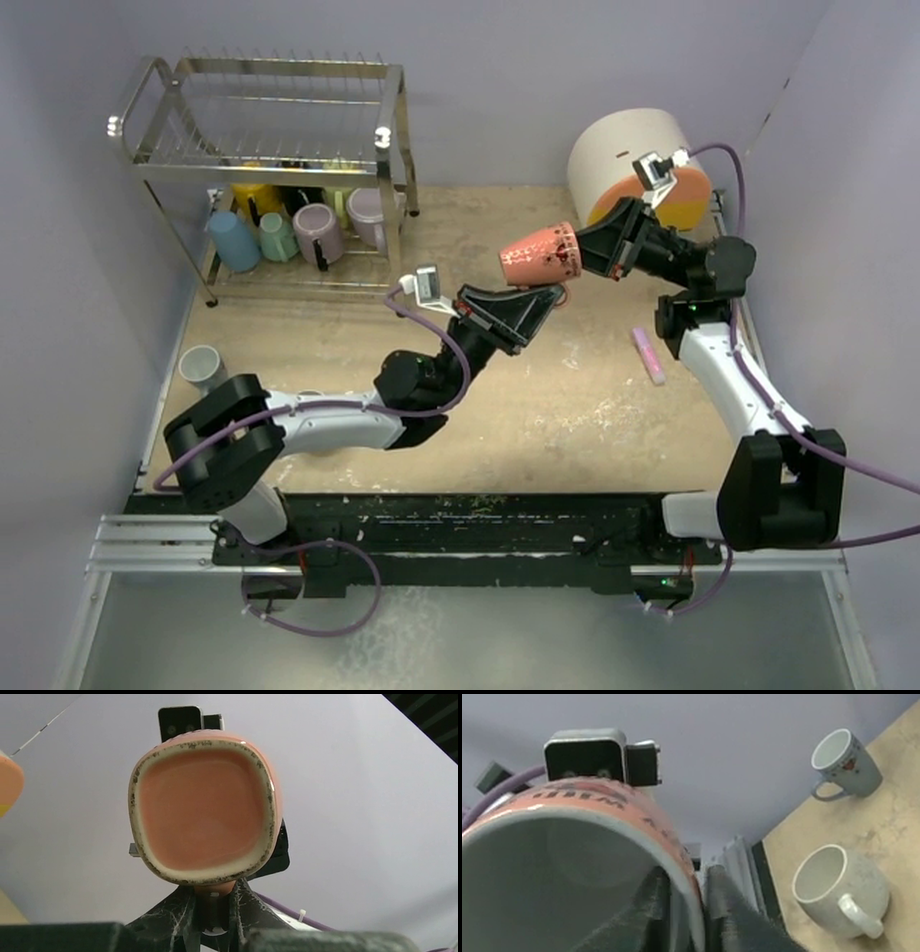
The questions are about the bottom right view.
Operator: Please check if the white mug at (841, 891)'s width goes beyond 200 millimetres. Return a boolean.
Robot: false
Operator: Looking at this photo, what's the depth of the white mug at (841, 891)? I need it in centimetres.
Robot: 56.4 centimetres
